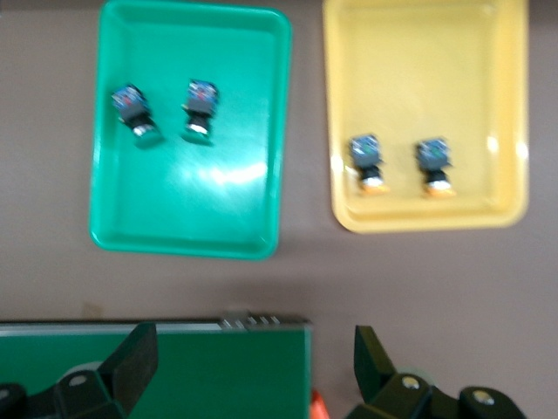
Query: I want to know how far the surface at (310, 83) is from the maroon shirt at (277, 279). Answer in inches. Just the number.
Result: not in frame
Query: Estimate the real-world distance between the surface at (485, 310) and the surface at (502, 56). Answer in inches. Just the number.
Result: 14.3
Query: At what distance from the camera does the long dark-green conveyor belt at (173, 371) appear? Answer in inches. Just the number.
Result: 16.3
